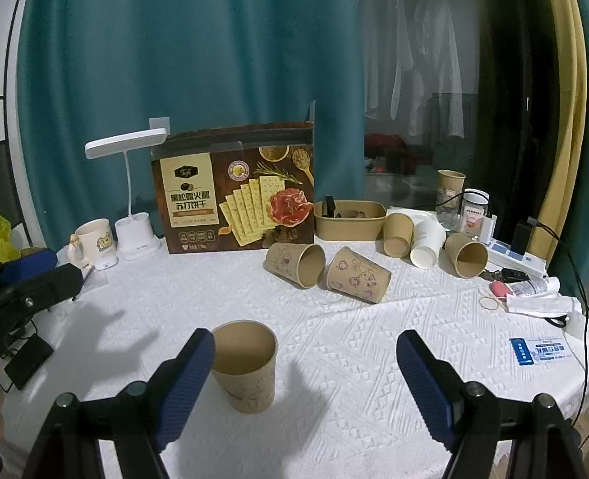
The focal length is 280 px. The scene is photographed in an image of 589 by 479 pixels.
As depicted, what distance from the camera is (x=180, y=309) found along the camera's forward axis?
41.7cm

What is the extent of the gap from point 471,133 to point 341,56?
3.065ft

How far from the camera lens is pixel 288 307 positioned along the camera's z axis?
41.9 cm

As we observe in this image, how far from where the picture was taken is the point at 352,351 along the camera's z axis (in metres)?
0.331

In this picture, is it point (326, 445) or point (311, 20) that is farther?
point (311, 20)

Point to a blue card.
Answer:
(539, 352)

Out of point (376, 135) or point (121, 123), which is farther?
point (376, 135)

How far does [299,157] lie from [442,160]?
107.2cm

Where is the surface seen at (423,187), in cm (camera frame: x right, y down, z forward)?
(63.1, -26.3, 124.0)

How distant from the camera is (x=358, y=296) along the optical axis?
0.413m

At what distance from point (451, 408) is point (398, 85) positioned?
4.644ft

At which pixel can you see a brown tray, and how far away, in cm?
[350, 221], 58.8 cm

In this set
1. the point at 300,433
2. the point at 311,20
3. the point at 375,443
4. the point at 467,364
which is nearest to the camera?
the point at 375,443

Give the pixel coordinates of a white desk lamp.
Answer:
[137, 234]

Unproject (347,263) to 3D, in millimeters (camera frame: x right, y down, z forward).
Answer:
(80, 36, 410)

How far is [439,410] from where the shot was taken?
6.3 centimetres

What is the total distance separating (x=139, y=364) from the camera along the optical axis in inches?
12.08

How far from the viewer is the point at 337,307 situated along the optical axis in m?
0.412

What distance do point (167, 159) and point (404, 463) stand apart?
0.609 meters

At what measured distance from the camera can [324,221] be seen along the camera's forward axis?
23.42 inches

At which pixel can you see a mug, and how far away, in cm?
[95,237], 53.2 cm

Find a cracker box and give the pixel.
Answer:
(235, 189)
